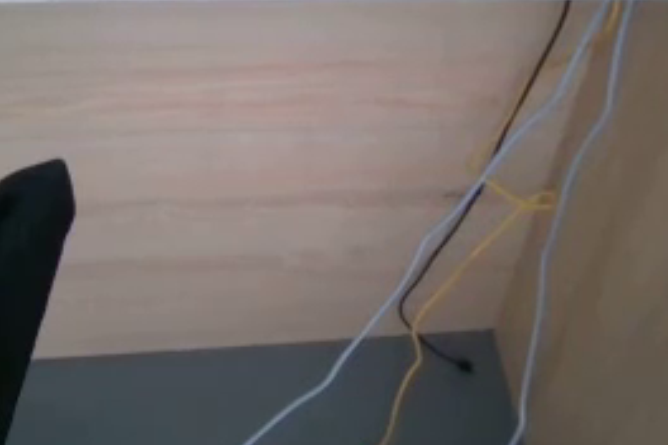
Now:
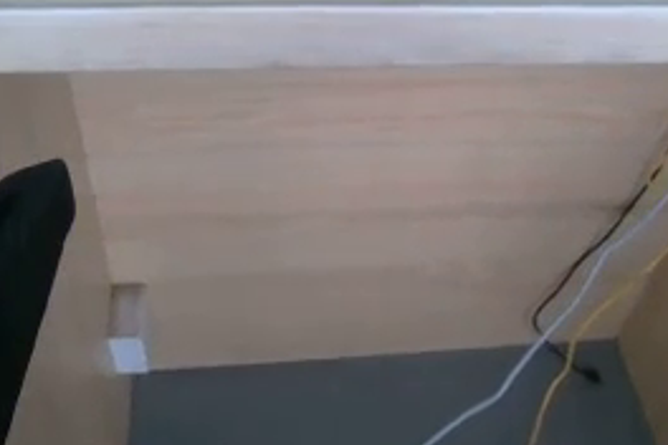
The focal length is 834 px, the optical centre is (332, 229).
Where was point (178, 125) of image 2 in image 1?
out of view
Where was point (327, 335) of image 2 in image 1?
[193, 323]
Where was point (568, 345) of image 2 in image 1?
[442, 336]
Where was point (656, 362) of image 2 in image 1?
[518, 353]
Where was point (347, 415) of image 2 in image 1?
[211, 404]
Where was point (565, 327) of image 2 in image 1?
[437, 318]
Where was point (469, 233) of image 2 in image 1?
[316, 222]
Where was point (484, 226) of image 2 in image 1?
[330, 214]
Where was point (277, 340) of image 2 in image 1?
[142, 328]
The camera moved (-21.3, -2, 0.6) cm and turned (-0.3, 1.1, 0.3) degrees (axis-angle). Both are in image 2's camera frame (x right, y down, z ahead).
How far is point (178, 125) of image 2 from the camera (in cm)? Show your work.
Match in image 1: out of view, so can't triangulate
Estimated depth: about 84.4 cm
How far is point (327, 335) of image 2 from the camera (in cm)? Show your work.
Match in image 1: (193, 323)
Lens distortion: small
Corrected for the turn = (193, 323) rotated by (0.3, -1.1, -0.3) degrees = (177, 320)
Disparity in x = 177 - 327 = -150 px
Pixels from centre = 177 - 332 = -155 px
Depth = (focal length * move right - pixels from centre * move ahead) / disparity = (834 * (-21.3) - (-155) * 0.6) / (-150) = (-17764.2 - (-93)) / (-150) = -17671.2 / (-150) = 117.8 cm
